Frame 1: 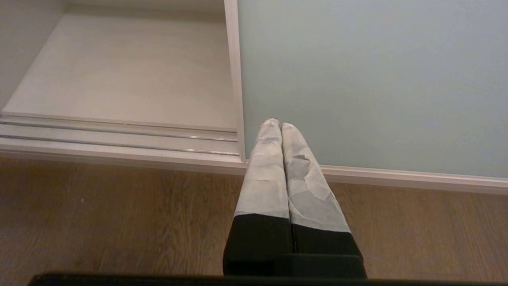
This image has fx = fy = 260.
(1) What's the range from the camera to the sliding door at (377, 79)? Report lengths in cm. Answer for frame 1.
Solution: Approximately 38.5cm
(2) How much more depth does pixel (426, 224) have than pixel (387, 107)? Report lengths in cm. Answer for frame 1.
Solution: Approximately 25.4cm
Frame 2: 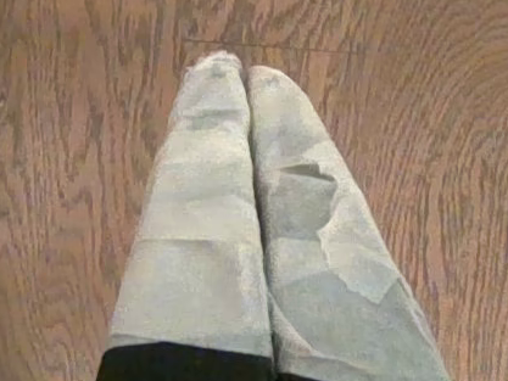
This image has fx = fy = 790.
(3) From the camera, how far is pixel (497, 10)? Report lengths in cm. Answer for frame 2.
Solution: Approximately 58.5cm
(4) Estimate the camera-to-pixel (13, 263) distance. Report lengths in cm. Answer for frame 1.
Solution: Approximately 63.5cm
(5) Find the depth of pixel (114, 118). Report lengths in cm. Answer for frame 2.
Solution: Approximately 55.9cm
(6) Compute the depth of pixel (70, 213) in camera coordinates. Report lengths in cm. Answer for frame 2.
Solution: Approximately 56.4cm
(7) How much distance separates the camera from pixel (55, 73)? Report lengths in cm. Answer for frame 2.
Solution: Approximately 55.0cm
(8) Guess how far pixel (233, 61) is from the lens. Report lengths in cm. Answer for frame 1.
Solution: Approximately 37.0cm
